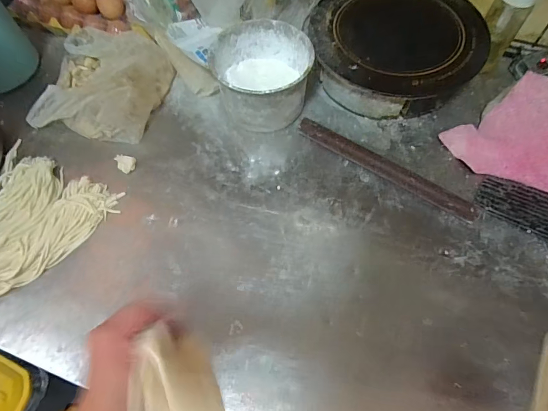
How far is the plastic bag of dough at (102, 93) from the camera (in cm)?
59.5
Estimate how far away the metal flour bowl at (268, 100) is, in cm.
57.0
